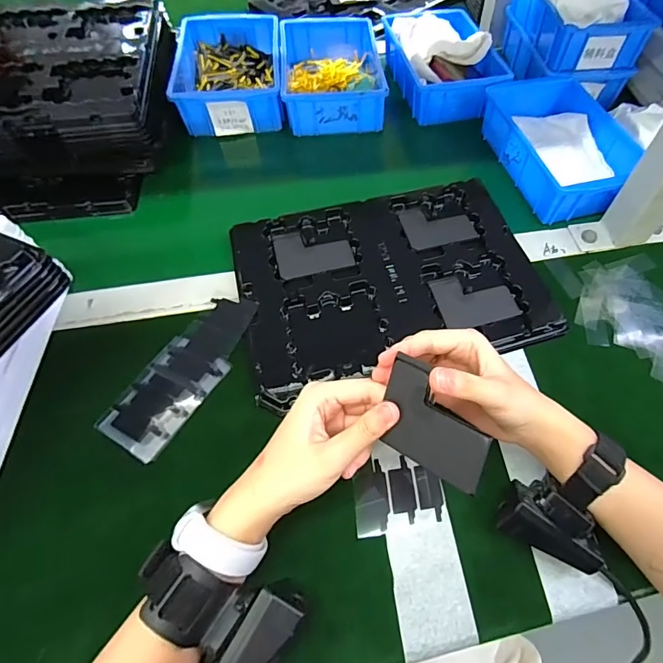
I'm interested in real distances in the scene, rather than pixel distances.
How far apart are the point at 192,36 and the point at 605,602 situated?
831 mm

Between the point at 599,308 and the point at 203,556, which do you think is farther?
the point at 599,308

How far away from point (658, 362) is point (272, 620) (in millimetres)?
394

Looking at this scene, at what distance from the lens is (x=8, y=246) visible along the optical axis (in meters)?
0.324

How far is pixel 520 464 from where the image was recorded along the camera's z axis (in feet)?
1.159

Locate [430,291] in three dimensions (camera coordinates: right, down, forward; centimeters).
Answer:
(10.2, -4.2, 42.4)

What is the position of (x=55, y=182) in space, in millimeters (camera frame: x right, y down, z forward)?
(-333, -188, 573)

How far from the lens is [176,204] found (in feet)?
2.118

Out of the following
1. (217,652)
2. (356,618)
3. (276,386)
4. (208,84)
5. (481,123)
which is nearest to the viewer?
(217,652)

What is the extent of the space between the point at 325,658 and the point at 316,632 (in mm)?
16

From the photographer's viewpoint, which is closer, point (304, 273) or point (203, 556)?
point (203, 556)

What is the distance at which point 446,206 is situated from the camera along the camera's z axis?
50.2 centimetres

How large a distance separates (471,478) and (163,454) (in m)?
0.260

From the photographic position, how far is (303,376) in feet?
1.319

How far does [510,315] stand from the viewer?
1.339 feet

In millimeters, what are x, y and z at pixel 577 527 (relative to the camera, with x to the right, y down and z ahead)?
(169, 133, 288)

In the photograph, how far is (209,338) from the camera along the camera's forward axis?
1.437 feet

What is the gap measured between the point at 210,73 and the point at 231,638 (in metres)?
0.679

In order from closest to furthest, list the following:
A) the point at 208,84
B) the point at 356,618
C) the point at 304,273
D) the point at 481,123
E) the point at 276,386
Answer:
the point at 356,618, the point at 276,386, the point at 304,273, the point at 481,123, the point at 208,84

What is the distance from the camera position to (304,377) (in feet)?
1.312

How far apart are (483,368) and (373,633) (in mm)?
196

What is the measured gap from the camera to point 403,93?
61.0cm

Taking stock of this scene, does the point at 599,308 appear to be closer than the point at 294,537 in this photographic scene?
No
